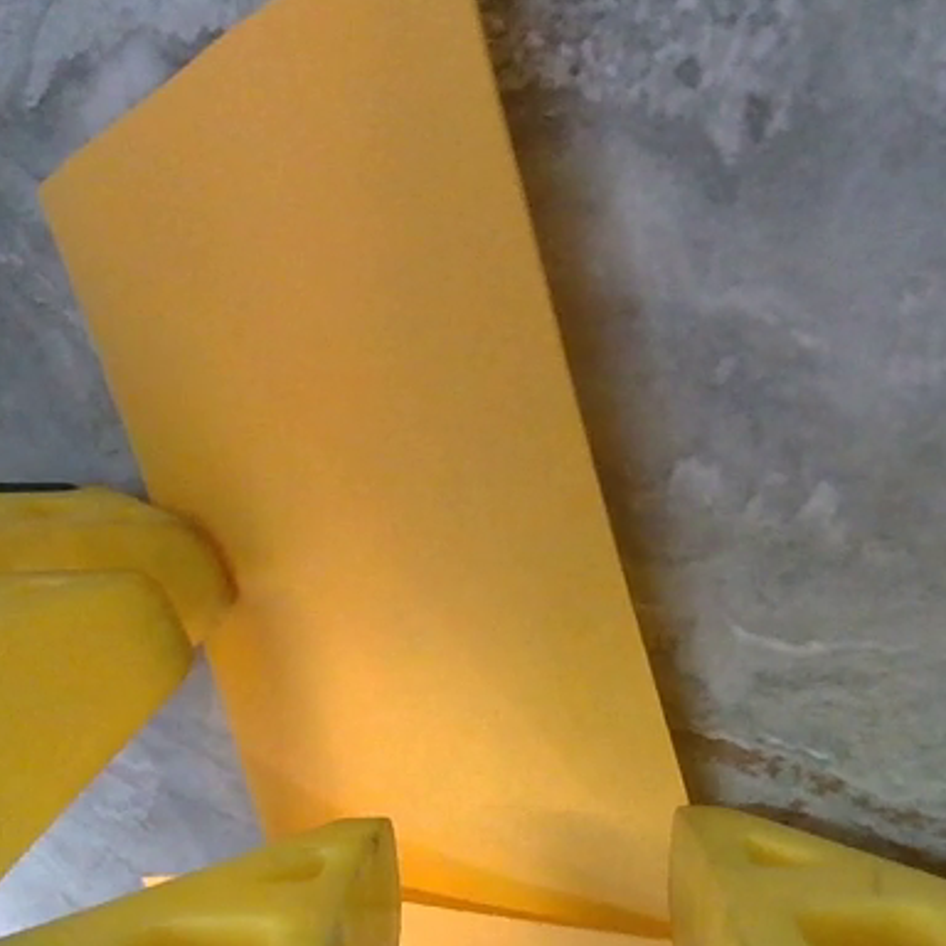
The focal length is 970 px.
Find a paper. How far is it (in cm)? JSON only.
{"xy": [294, 240], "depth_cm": 10.6}
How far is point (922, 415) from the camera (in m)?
0.07
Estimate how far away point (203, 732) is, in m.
0.18
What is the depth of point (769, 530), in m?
0.08
